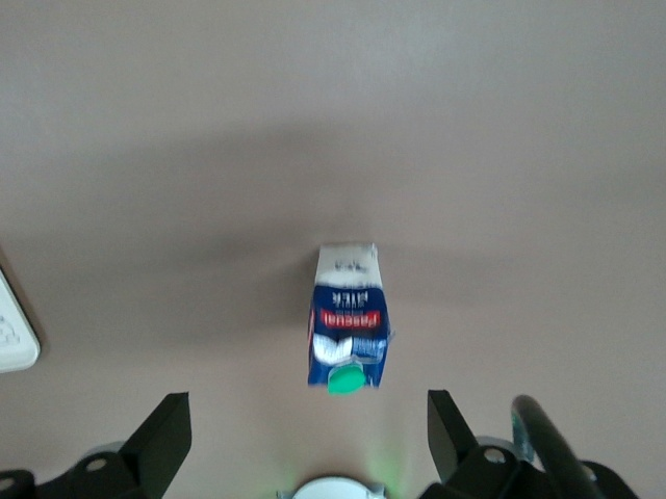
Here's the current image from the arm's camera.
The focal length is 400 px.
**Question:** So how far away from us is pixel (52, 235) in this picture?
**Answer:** 50.9 cm.

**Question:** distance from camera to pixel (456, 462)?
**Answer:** 11.6 cm.

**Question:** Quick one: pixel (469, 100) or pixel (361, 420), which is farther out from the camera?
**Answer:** Pixel (361, 420).

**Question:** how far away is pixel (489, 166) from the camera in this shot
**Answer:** 48.3 cm.

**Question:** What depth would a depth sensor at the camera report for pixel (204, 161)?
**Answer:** 47.7 cm.

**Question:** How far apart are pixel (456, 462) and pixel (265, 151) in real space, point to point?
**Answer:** 41.7 cm.

